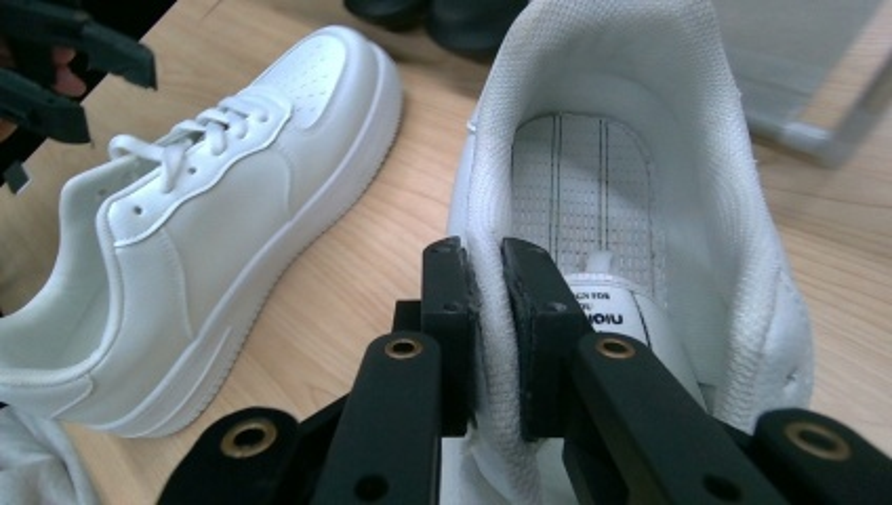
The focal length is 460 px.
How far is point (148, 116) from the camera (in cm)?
42.3
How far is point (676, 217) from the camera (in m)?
0.148
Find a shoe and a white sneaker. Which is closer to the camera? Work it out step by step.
Shoe: pixel (194, 215), depth ≈ 22.0 cm
White sneaker: pixel (609, 171), depth ≈ 16.7 cm
Compare the depths: 16.7 < 22.0
Closer to the camera: white sneaker
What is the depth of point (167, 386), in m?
0.239
